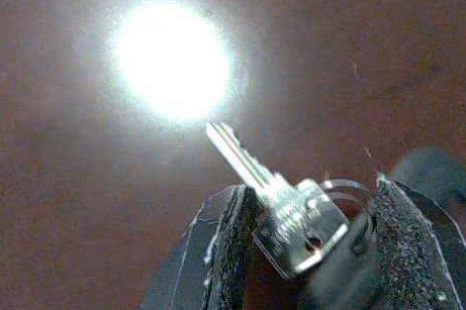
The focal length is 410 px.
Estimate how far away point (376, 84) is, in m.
0.136
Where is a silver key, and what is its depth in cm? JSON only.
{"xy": [279, 209], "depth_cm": 11.6}
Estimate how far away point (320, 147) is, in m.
0.131
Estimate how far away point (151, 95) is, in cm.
13.8
